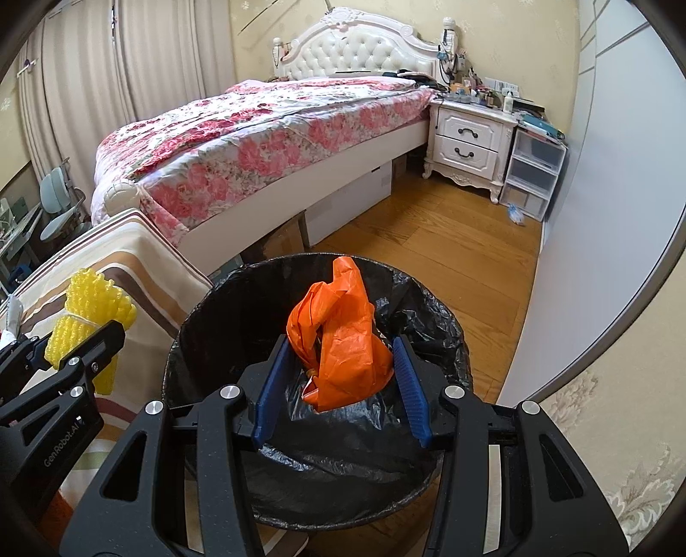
The distance from the camera to pixel x=392, y=147 is 1236 millimetres.
A straight line from pixel x=392, y=147 to pixel x=386, y=124 would be 169 millimetres long.
The distance of pixel x=132, y=265 from pixel x=223, y=70 is about 3192 millimetres.
Of pixel x=386, y=124 and pixel x=132, y=265, the one in front from the camera's view is pixel x=132, y=265.
